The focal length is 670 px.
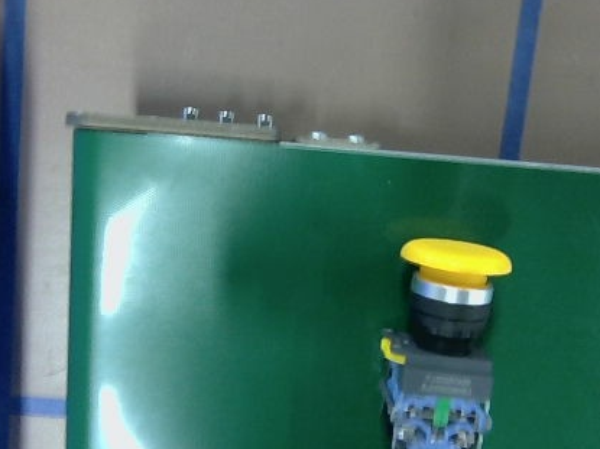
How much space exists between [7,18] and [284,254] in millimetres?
176

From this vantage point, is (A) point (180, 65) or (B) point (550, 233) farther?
(A) point (180, 65)

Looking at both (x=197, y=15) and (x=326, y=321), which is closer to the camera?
(x=326, y=321)

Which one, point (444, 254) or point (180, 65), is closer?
point (444, 254)

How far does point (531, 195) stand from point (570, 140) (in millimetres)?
83

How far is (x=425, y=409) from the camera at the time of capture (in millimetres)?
255

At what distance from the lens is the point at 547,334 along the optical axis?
0.891 feet

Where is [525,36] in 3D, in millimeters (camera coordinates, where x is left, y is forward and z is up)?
(-107, 324, 89)

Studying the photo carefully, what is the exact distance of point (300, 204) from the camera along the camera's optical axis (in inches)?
10.30

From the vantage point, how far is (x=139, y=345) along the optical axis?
26.5 cm

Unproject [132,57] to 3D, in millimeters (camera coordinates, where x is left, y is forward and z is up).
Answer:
(79, 318, 79)

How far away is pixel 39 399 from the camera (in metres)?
0.335

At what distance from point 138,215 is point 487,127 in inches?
6.86

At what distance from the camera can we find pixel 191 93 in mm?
321

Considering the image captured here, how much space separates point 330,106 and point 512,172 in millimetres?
99

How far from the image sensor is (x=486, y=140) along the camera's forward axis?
1.079ft

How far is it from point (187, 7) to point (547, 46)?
17.2cm

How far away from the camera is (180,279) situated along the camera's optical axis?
0.263 meters

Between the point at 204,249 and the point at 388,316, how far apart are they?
0.256 ft

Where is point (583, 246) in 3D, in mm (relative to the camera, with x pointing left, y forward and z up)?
(-113, 268, -9)

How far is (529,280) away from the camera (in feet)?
0.882
